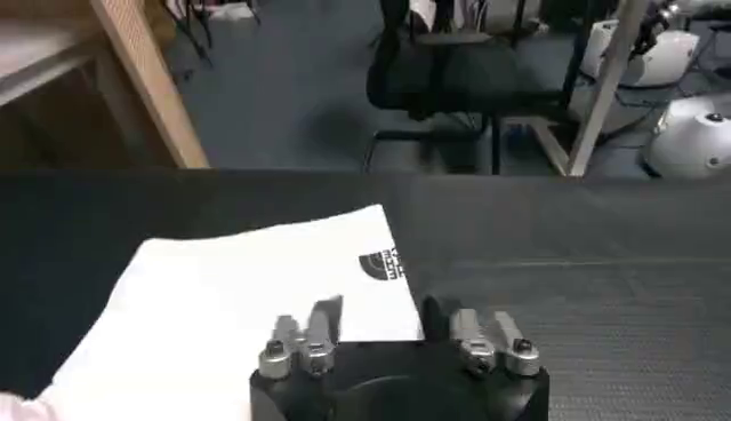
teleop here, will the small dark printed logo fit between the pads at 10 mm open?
no
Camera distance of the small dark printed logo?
I'd say 235 mm.
